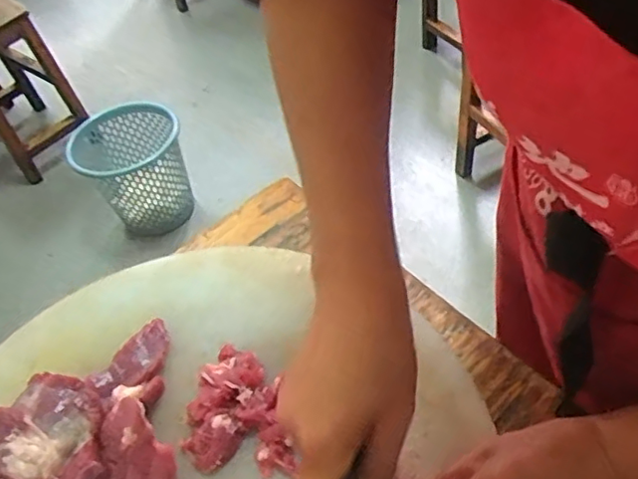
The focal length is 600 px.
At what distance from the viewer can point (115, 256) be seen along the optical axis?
160.4 centimetres

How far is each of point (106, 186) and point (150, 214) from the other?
0.438 ft

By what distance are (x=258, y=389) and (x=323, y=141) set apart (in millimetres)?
204

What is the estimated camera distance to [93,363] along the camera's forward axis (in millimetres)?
468

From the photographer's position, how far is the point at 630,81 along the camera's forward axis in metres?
0.13

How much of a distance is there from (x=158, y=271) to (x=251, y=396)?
5.97 inches

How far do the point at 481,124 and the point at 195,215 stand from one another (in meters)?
0.83

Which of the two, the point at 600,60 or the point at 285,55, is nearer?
the point at 600,60

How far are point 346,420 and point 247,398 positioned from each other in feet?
0.51

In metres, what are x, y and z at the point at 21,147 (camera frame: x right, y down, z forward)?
(-0.910, -0.280, 1.904)

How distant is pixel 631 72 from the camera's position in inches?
5.15

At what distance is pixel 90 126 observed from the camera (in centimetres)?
158.2

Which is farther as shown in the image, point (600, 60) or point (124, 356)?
point (124, 356)

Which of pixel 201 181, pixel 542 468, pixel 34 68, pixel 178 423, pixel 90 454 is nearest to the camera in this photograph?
pixel 542 468

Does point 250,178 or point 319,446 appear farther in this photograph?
point 250,178

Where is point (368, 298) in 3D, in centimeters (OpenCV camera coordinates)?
(2.5, 3.0, 30.2)

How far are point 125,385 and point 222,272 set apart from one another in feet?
0.40

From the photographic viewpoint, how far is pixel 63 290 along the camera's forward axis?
1.68 meters

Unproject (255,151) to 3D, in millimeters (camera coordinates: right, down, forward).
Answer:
(-199, -276, 1918)

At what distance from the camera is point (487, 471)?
0.32 m

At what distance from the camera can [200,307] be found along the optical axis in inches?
19.63

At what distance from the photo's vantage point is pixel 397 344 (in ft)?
0.98

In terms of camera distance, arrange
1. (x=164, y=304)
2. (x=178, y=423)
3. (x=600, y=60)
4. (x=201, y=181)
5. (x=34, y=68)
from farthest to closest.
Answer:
(x=34, y=68) → (x=201, y=181) → (x=164, y=304) → (x=178, y=423) → (x=600, y=60)
